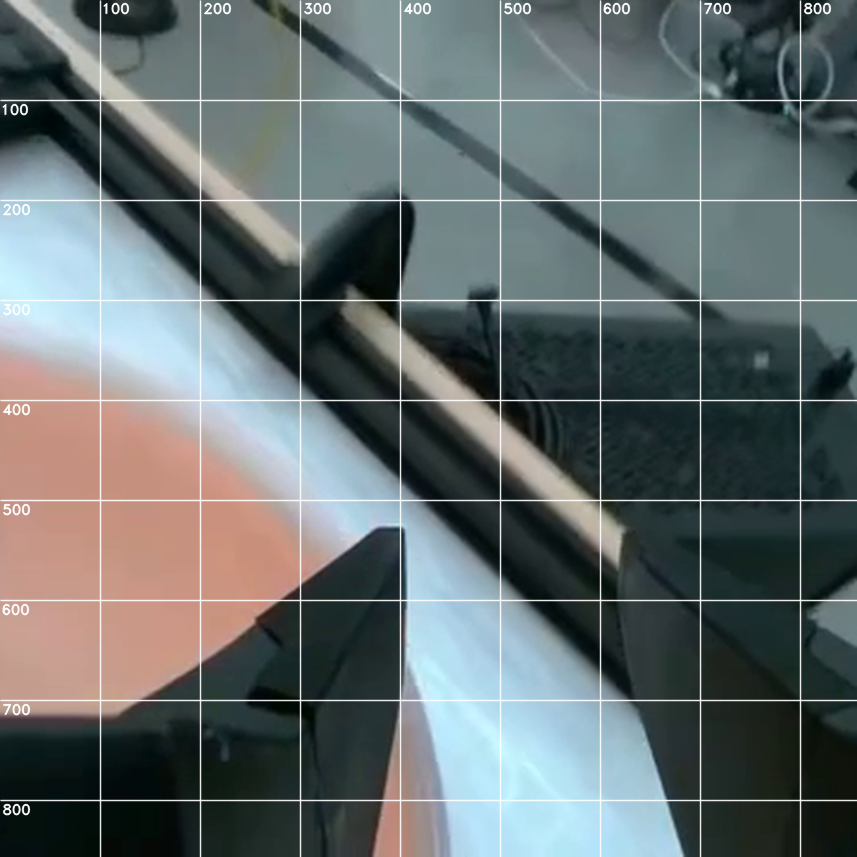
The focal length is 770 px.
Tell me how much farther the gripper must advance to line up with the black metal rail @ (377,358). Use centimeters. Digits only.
20.4
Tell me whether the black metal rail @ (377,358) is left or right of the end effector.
left
